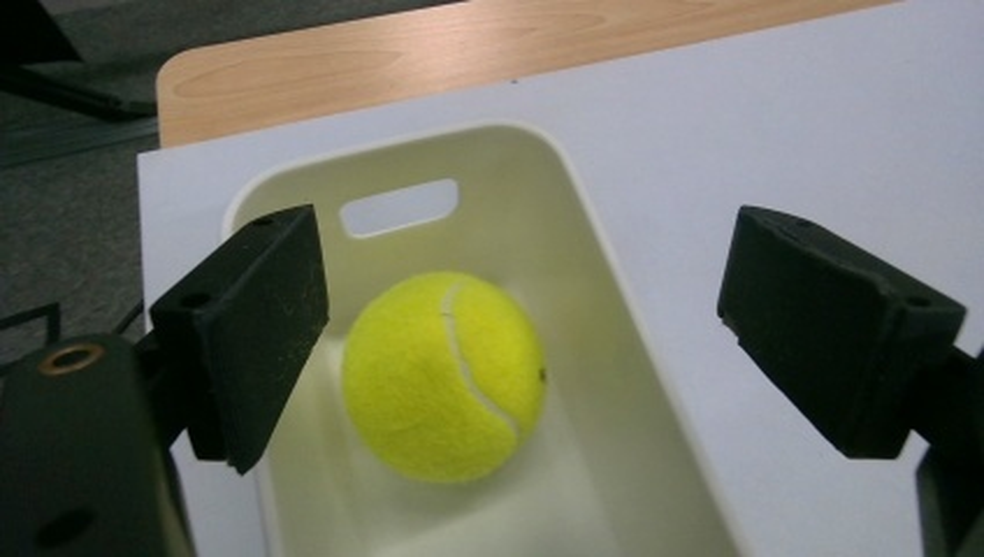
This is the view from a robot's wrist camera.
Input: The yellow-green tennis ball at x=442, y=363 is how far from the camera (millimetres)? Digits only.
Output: 149
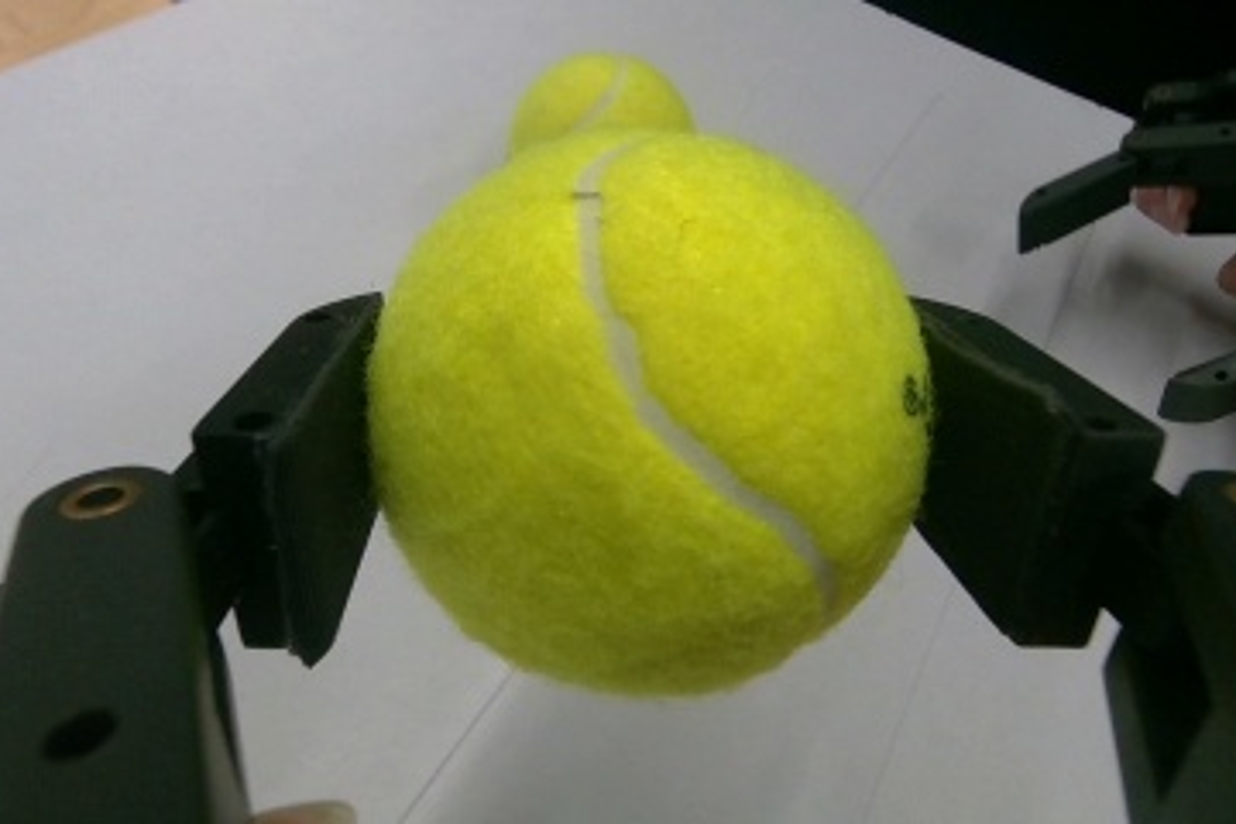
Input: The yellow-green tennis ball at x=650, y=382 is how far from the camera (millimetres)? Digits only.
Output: 73
